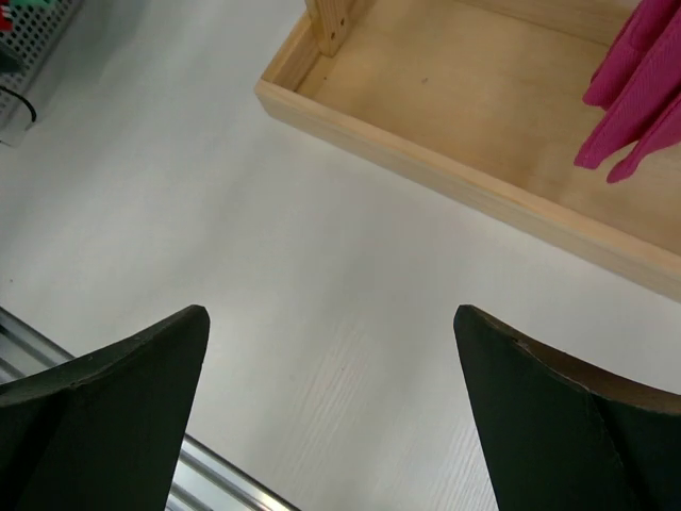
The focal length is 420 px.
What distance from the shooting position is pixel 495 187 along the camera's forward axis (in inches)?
14.18

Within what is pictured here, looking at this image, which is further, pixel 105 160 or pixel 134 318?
pixel 105 160

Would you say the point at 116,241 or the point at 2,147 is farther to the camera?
the point at 2,147

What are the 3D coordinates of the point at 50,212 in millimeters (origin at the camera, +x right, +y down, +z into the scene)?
(-368, -59, 523)

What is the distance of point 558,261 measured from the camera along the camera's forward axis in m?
0.387

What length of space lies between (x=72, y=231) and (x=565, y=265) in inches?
21.79

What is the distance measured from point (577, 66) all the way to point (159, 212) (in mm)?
485

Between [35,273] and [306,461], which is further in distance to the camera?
[35,273]

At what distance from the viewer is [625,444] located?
0.063 meters

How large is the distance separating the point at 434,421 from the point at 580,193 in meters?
0.254

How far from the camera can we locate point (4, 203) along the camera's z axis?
0.543 m

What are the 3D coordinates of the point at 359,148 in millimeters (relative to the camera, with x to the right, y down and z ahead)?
(19, -115, 434)

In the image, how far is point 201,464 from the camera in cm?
40.3

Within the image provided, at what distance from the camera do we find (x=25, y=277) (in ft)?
1.656

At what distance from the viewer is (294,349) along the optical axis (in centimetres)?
41.4

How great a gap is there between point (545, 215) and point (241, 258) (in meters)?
0.301

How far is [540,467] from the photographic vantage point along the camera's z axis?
0.089 metres

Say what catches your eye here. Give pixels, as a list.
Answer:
- trousers (638, 85)
